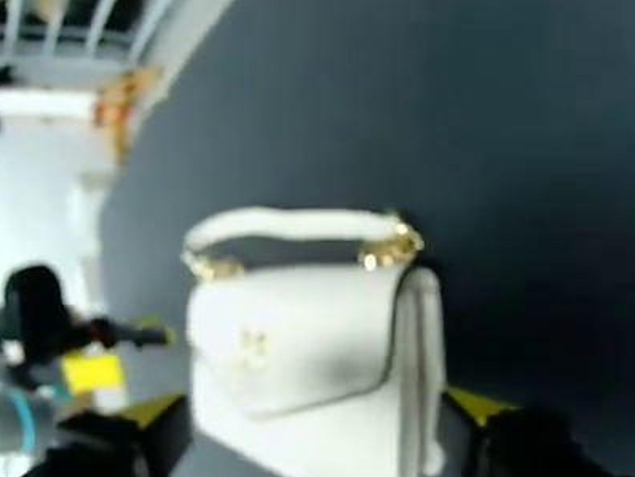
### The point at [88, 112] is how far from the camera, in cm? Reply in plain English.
Estimated at 248.9 cm.

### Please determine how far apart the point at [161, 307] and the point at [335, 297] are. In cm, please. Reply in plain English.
Straight line: 38.5 cm.

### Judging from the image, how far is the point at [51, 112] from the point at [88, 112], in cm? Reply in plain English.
Looks like 37.8 cm.

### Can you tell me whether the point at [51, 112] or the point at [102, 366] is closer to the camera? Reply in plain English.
The point at [102, 366] is closest.

